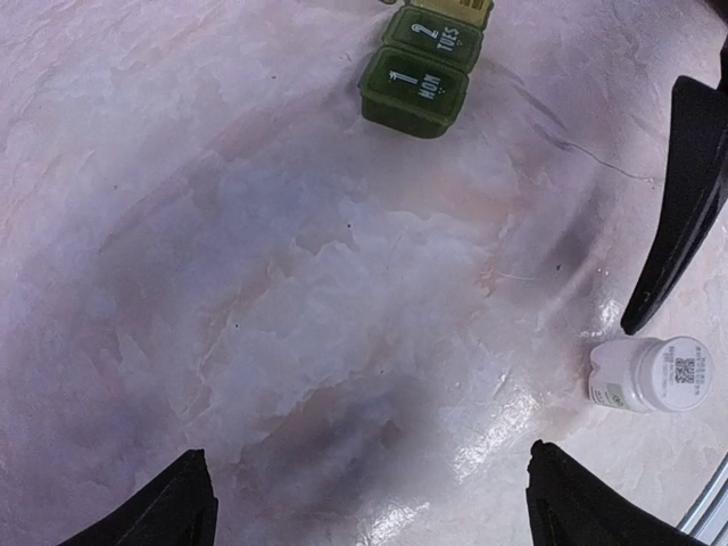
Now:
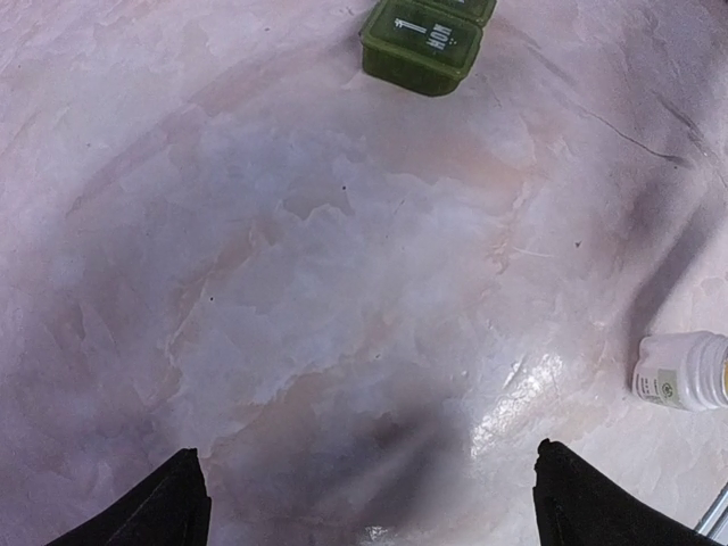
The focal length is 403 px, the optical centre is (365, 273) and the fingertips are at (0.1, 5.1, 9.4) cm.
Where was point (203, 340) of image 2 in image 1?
[230, 362]
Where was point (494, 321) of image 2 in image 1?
[483, 338]
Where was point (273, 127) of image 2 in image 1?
[284, 172]
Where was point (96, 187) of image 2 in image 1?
[125, 226]
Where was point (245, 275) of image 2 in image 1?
[265, 305]
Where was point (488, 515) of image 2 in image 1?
[483, 509]
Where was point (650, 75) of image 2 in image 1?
[630, 100]
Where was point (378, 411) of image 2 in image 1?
[383, 418]
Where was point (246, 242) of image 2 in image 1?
[265, 276]
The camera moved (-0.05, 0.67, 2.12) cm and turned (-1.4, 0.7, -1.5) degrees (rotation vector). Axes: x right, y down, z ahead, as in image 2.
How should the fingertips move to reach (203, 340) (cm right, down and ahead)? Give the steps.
In image 1: (230, 362)
Lens distortion: too large to triangulate
Depth by eye ≈ 12.7 cm
Right of the camera ≈ -5.5 cm
Down from the camera ≈ 2.3 cm
Offset = (right, down, depth) - fingertips = (-5.5, 2.3, 12.7) - (0.1, 5.1, 9.4) = (-5.6, -2.8, 3.3) cm
Would the fingertips close on that exact spot? no
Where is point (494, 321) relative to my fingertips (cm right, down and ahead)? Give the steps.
In image 1: (483, 338)
Lens distortion: small
Without the rotation = (483, 338) rotated by (1.4, -0.7, 1.5) degrees = (476, 331)
Shift in x = 476 - 494 = -18 px
Pixels from centre = 476 - 365 = 111 px
Depth = (focal length × move right - pixels from centre × move ahead) / shift = (403 × (-0.05) - 111 × 2.12) / (-18) = (-20.15 - 235.32) / (-18) = -255.47 / (-18) = 14.2 cm
Right of the camera ≈ 4.7 cm
Down from the camera ≈ 1.7 cm
Offset = (right, down, depth) - fingertips = (4.7, 1.7, 14.2) - (0.1, 5.1, 9.4) = (4.6, -3.4, 4.8) cm
Would the fingertips close on that exact spot? no
